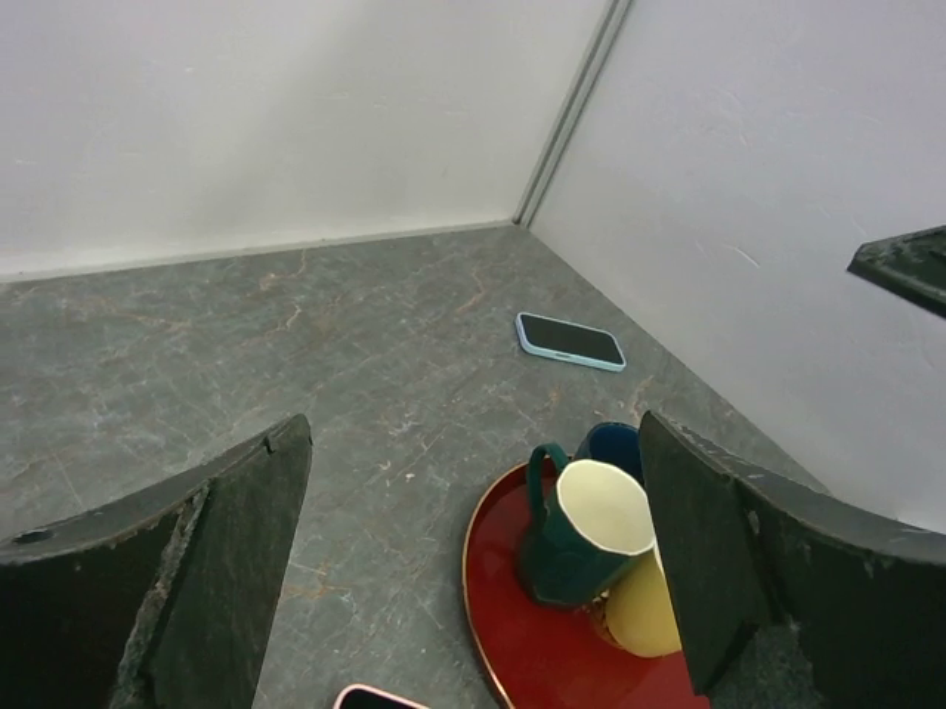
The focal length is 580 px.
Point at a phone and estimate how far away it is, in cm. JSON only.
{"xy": [550, 338], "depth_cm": 76.3}
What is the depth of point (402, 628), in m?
0.427
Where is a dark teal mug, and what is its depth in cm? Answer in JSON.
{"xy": [589, 532], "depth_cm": 40.4}
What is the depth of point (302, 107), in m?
0.646
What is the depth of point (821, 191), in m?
0.719
